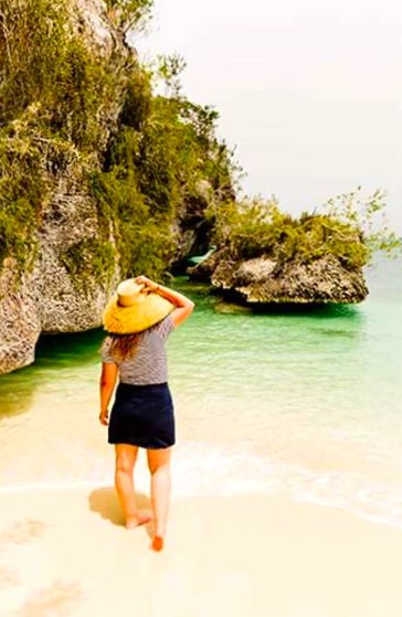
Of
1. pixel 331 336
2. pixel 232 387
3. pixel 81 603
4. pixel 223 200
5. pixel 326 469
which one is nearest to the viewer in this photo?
pixel 81 603

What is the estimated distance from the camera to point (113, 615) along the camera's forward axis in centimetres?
350

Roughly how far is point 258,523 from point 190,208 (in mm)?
22407

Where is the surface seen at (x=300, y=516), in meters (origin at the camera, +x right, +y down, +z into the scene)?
(0.86, 1.78, 4.96)

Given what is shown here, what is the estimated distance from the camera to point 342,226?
62.4 feet

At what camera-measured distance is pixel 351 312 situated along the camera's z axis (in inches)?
724

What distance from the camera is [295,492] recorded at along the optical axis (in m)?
5.51

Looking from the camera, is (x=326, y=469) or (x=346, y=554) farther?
(x=326, y=469)

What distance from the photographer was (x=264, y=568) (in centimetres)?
408

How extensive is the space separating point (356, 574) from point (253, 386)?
5374 millimetres

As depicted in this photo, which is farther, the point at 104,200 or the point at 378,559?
the point at 104,200

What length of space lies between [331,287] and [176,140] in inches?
264

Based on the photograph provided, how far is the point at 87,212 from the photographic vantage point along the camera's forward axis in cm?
1062

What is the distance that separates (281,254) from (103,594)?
16071 millimetres

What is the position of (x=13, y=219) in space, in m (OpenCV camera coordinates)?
(-2.35, -1.12, 7.14)

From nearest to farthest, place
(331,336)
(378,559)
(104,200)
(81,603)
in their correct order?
(81,603) < (378,559) < (104,200) < (331,336)

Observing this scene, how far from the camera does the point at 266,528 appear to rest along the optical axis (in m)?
4.71

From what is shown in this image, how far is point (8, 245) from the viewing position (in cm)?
688

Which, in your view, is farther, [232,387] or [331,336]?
[331,336]

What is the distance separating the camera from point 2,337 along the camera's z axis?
23.5 ft

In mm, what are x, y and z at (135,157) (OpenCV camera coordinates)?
(-1562, -3599, 13487)

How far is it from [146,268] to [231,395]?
16.7 ft

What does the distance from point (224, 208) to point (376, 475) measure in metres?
17.7
